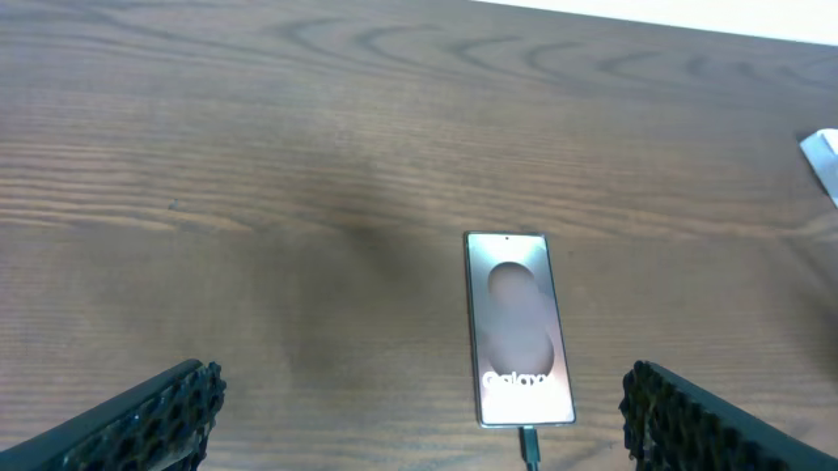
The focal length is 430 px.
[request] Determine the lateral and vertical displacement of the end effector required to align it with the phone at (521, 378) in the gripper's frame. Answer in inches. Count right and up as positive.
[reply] [+3.1, -6.9]
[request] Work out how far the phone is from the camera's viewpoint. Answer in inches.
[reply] 13.2
